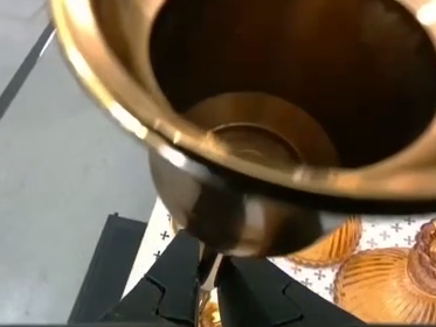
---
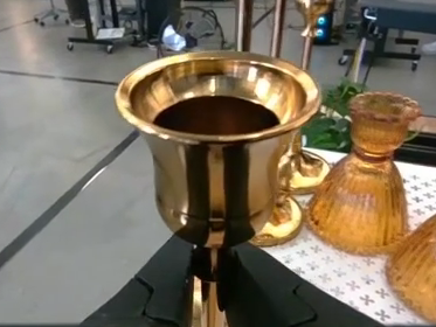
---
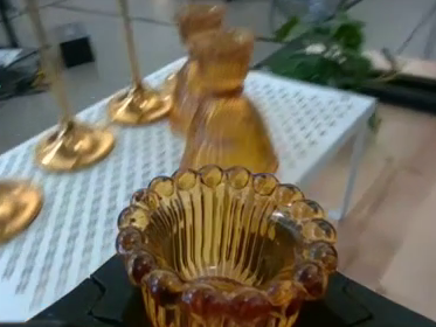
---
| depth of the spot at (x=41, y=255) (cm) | 21.3 |
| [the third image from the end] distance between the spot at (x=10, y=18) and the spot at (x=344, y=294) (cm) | 231.6 |
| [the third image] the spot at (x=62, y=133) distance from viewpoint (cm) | 29.2 |
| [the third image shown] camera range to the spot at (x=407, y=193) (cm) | 44.3 |
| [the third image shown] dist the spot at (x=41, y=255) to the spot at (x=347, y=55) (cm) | 46.4 |
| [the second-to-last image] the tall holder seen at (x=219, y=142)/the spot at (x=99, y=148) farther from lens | spot at (x=99, y=148) |
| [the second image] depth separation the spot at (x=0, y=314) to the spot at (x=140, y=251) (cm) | 31.4 |
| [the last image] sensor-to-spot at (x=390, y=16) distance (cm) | 318.3 |
